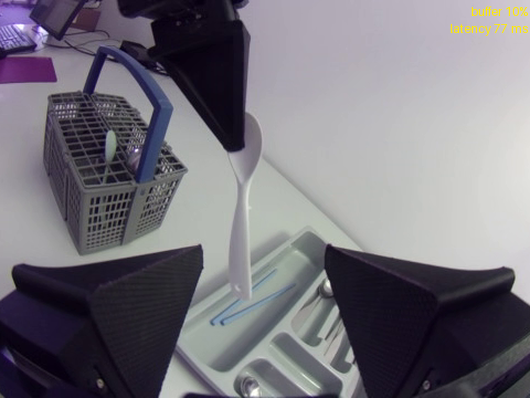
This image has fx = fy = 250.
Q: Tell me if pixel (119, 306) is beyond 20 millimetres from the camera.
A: yes
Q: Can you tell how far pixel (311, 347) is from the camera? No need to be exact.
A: around 287 millimetres
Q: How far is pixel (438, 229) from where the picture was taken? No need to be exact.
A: around 586 millimetres
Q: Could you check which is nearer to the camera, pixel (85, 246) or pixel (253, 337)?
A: pixel (85, 246)
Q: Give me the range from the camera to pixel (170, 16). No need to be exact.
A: around 90 millimetres
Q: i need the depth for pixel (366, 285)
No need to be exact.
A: around 72 millimetres
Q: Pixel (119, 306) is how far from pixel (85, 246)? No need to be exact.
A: around 271 millimetres
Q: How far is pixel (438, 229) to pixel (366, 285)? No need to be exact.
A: around 692 millimetres
